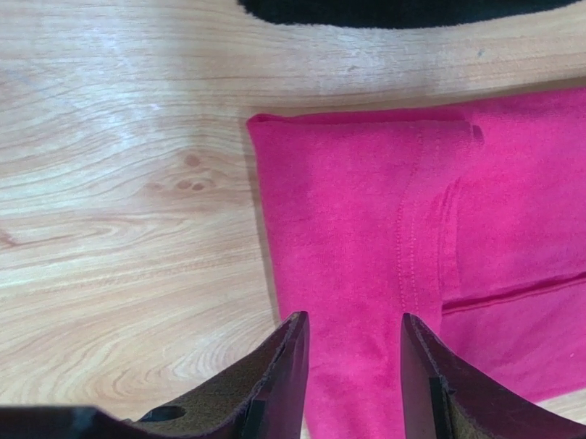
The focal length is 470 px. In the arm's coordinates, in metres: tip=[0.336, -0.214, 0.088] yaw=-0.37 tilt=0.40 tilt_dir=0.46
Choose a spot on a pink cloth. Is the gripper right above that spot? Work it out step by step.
Pink cloth: at (577, 221)
Spot straight below the gripper: (311, 221)
Error right in the picture ≈ 0.145 m
Error up in the picture ≈ -0.021 m
Picture right, in the arm's axes = (cos(yaw), sin(yaw)) = (cos(-0.37), sin(-0.37)) = (0.932, -0.362)
Picture up, in the arm's axes = (-sin(yaw), cos(yaw)) = (0.362, 0.932)
Move = error right × picture right + error up × picture up = 0.145 × (0.932, -0.362) + (-0.021) × (0.362, 0.932) = (0.128, -0.072) m
New position = tip + move = (0.336, -0.214) + (0.128, -0.072) = (0.464, -0.286) m
Length of the move = √(0.128² + (-0.072)²) = 0.147 m
Lined up (within 0.02 m)? 0.147 ≥ 0.02, so no
